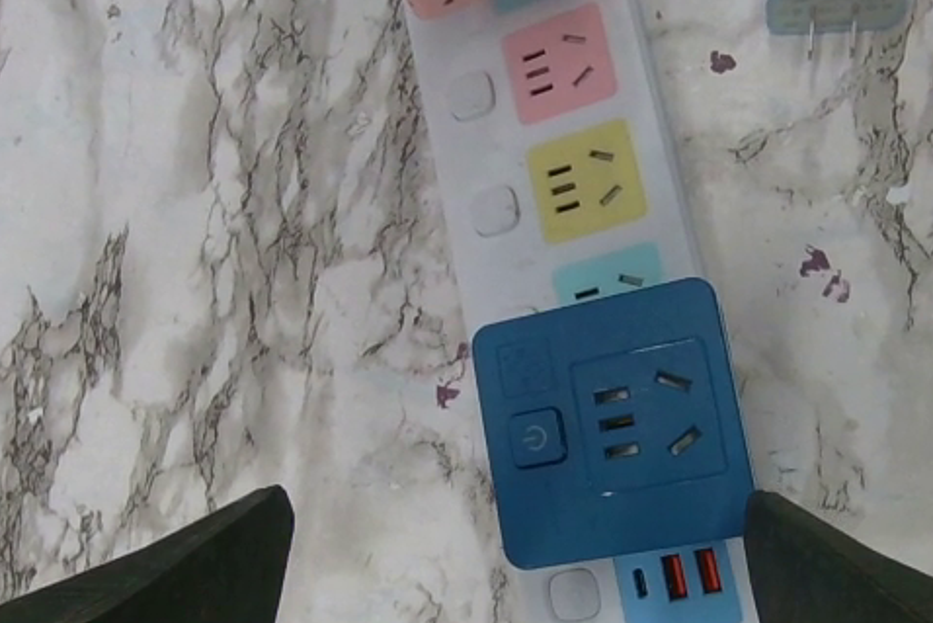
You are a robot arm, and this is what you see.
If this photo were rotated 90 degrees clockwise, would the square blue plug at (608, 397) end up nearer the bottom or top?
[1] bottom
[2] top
[1] bottom
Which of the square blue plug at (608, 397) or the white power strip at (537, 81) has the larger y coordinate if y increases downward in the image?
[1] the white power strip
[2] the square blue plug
[2] the square blue plug
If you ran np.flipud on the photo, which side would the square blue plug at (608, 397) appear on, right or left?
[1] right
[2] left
[1] right
